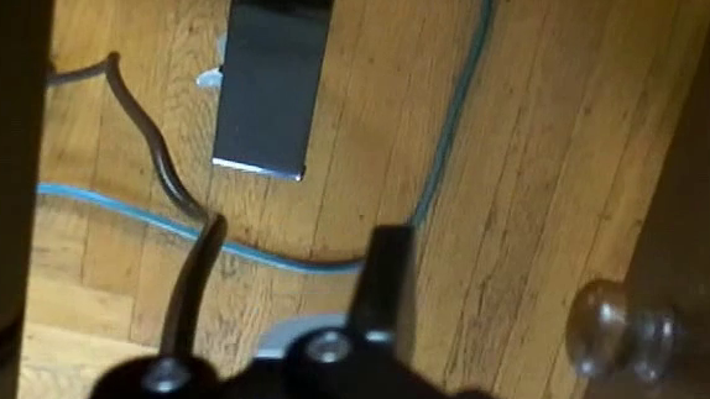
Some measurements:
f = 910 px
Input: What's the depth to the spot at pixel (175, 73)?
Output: ~0.842 m
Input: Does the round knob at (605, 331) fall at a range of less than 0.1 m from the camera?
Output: nope
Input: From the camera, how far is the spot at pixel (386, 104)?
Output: ~0.832 m
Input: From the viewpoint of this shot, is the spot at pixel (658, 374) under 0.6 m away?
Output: yep
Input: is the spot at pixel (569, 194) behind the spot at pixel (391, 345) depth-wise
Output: yep
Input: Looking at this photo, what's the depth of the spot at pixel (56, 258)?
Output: ~0.930 m
